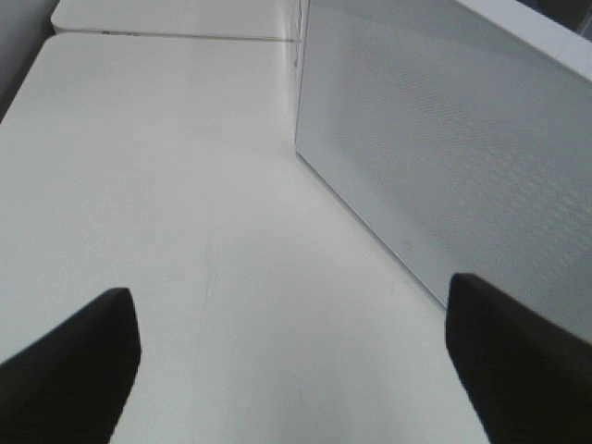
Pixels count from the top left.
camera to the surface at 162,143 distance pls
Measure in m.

Estimated at 0.558 meters.

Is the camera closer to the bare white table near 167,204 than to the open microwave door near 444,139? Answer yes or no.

no

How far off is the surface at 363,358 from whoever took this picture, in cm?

39.7 centimeters.

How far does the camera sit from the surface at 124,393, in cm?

Maybe 10.3 centimeters.

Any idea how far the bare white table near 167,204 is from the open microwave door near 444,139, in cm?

I'd say 29.9 centimeters.

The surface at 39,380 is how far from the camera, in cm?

8.1 centimeters, roughly.

